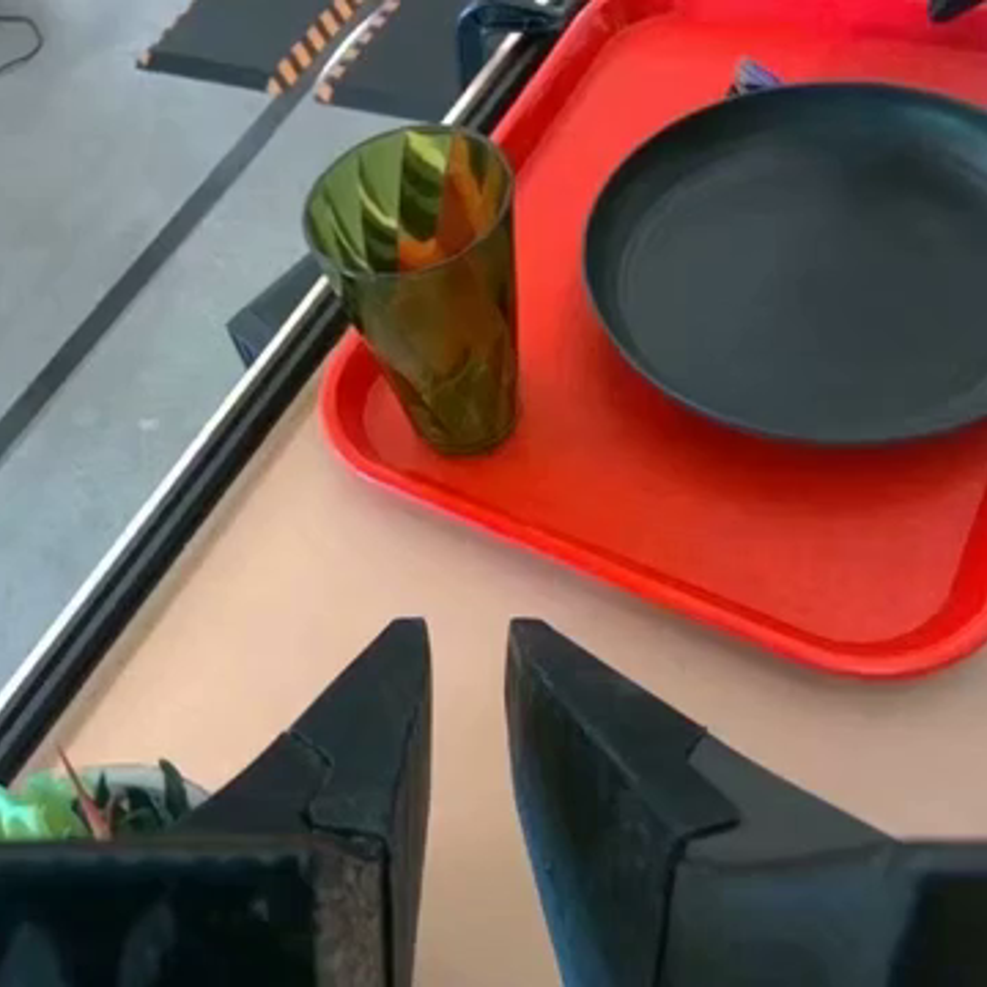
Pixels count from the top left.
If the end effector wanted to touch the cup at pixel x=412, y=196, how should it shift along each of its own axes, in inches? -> The TCP reaches the cup at pixel x=412, y=196 after a tool-frame translation of 0.1in right, 1.9in up and 14.1in forward.
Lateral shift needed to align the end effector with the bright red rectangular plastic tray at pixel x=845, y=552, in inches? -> That's 8.1in right.
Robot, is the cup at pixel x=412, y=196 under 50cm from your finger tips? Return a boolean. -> True
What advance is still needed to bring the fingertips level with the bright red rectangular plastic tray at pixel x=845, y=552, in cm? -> The bright red rectangular plastic tray at pixel x=845, y=552 is 28.8cm ahead.
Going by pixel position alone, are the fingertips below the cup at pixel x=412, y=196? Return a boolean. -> True.
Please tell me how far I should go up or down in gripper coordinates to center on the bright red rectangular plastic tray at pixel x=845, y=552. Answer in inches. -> The TCP, moving up or down in the tool frame to center on the bright red rectangular plastic tray at pixel x=845, y=552, needs to go 4.2in down.
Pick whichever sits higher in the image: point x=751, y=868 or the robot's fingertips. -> In the image, the robot's fingertips appear higher than point x=751, y=868.
